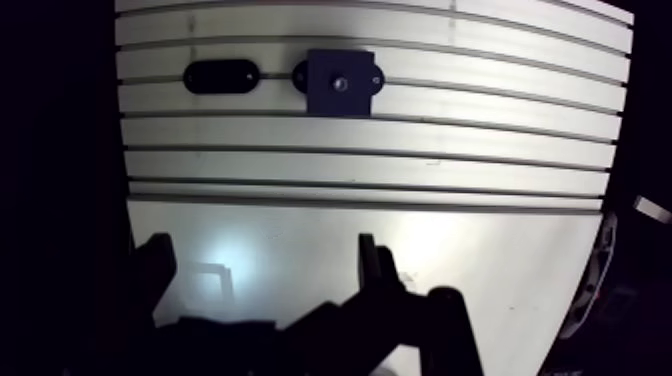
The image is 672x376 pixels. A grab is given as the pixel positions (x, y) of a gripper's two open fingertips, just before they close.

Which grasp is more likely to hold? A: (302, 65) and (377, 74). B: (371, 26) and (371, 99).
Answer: A

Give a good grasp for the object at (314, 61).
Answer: [[302, 79], [377, 82]]

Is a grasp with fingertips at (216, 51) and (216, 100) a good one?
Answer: Yes

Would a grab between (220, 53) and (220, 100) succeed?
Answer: Yes

